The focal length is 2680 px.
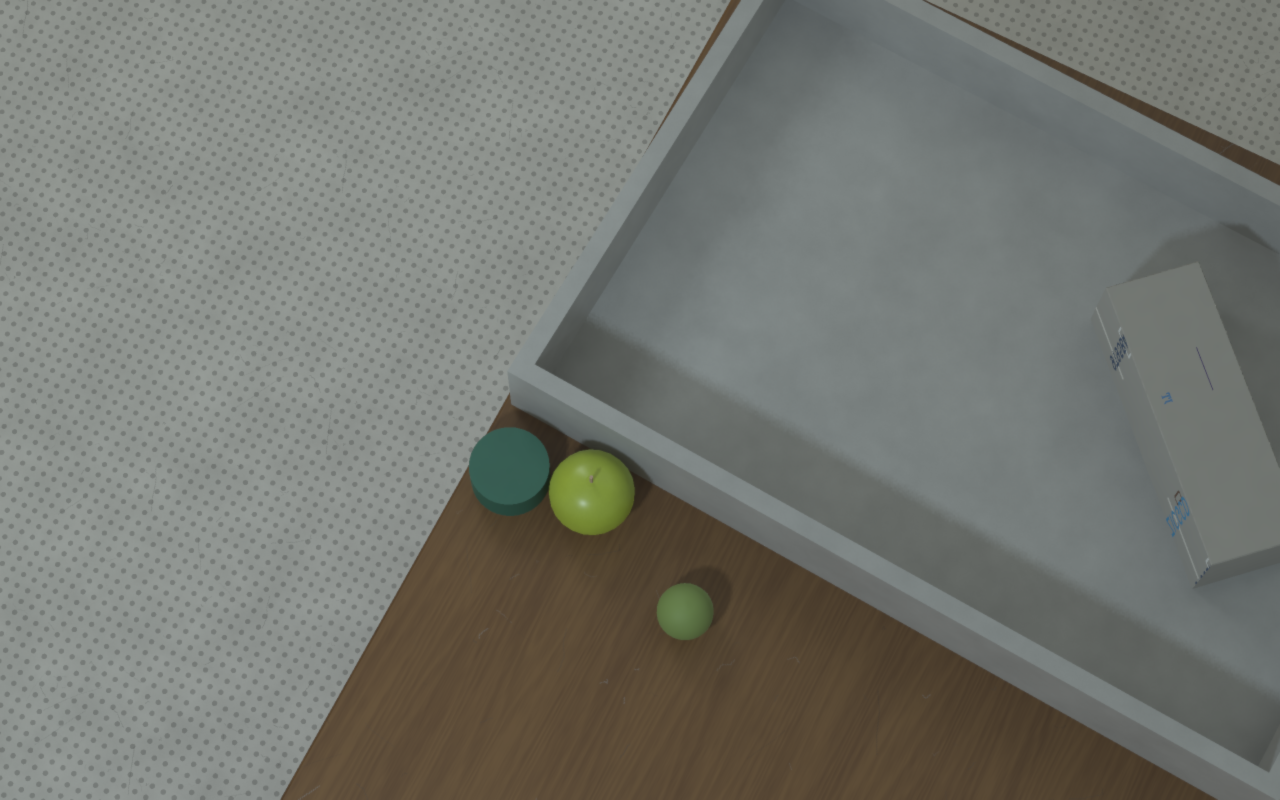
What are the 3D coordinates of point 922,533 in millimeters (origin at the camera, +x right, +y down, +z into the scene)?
(202, 95, 1917)

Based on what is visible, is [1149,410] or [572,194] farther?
[572,194]

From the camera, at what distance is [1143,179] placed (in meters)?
1.997

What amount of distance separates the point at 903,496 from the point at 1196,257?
0.289 meters

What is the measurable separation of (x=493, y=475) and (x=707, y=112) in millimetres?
321

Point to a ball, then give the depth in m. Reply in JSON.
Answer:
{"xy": [685, 611], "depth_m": 1.860}

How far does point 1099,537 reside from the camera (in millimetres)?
1917

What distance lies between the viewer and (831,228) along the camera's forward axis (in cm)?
198.9

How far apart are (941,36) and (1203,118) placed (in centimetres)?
86.6

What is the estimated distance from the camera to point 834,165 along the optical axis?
200.5 centimetres

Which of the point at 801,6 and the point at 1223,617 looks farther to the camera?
the point at 801,6

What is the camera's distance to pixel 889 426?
6.370ft

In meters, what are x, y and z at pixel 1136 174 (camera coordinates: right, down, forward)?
(0.370, -0.168, 1.996)

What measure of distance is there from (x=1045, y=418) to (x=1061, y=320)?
0.077 m

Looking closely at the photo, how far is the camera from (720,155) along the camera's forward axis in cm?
200.7

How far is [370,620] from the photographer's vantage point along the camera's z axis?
2587 millimetres

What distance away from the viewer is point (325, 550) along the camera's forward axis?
260.9 cm

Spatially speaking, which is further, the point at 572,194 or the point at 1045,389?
the point at 572,194
